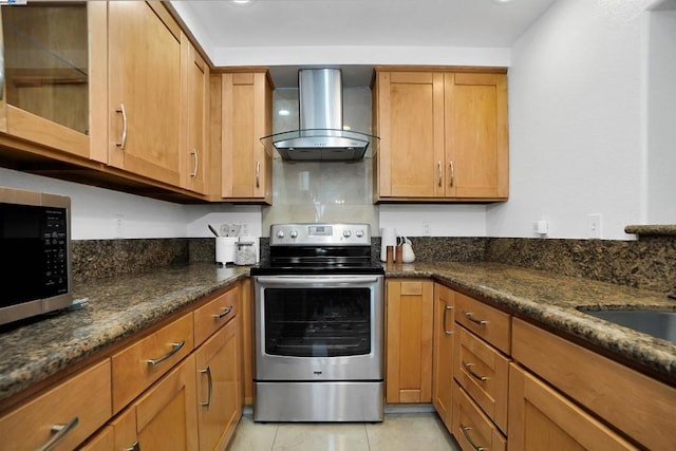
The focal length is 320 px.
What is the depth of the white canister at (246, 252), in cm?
217.4
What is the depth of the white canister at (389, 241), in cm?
237.3
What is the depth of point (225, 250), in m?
2.18
